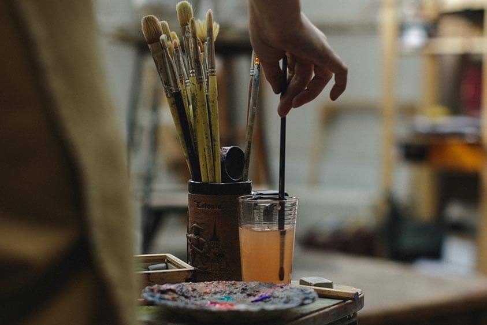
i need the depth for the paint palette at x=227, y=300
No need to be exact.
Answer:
~126 centimeters
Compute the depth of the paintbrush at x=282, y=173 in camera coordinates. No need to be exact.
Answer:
~142 centimeters
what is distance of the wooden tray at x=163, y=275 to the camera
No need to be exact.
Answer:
~137 centimeters
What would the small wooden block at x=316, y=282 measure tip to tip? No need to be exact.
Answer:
~4 centimeters
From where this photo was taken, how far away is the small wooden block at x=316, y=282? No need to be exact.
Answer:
~135 centimeters
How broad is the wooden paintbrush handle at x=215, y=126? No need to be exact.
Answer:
~1 centimeter
